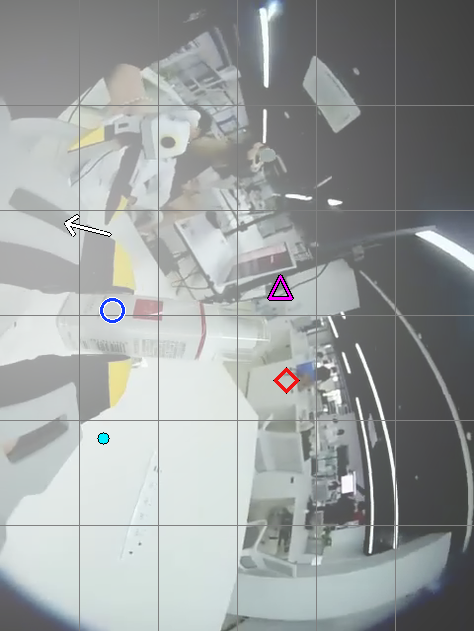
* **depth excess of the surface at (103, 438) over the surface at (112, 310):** 0.205 m
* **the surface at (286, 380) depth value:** 2.749 m
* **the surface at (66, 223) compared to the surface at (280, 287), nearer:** the surface at (66, 223)
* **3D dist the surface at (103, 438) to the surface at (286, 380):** 2.720 m
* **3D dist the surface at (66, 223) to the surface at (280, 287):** 4.398 m
